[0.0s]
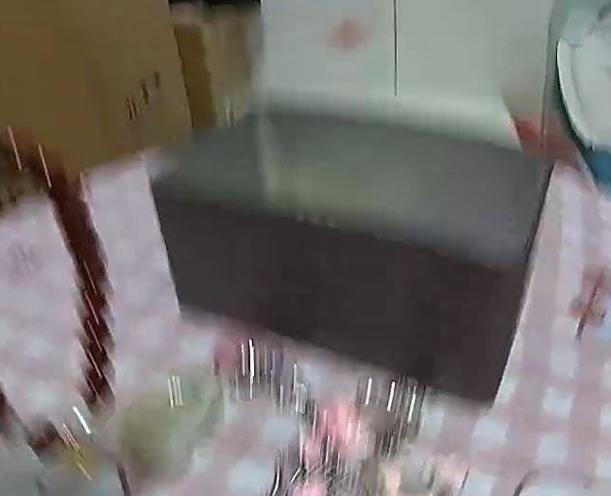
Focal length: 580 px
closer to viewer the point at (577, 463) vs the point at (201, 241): the point at (577, 463)
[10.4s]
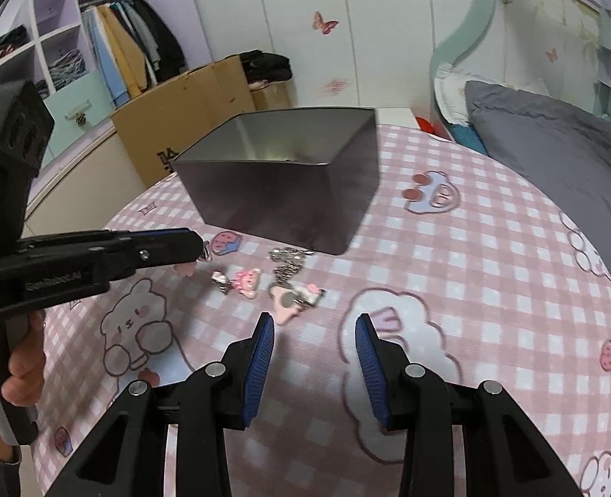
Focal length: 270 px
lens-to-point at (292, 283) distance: 166 millimetres
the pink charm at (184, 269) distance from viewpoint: 144 millimetres
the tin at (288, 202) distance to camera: 159 millimetres
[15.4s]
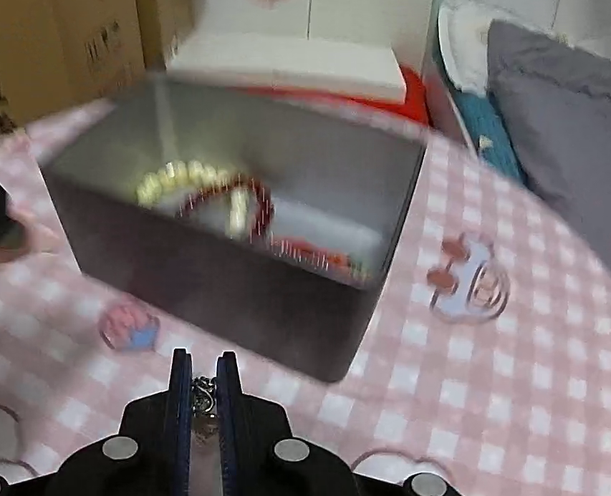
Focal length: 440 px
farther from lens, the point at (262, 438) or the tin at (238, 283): the tin at (238, 283)
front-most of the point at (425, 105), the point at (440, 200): the point at (440, 200)
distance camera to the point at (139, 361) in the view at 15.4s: 171 millimetres
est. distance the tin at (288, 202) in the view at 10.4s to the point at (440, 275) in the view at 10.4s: 102 millimetres
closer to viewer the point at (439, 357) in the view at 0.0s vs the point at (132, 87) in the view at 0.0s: the point at (439, 357) in the view at 0.0s
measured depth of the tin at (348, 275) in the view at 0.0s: 198 millimetres
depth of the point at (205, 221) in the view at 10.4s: 229 millimetres
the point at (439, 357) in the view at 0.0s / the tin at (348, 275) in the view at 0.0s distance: 43 millimetres
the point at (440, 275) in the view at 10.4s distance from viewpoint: 146 millimetres
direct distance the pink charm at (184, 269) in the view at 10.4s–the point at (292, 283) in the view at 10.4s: 66 millimetres
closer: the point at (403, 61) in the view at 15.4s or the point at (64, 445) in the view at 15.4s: the point at (64, 445) in the view at 15.4s
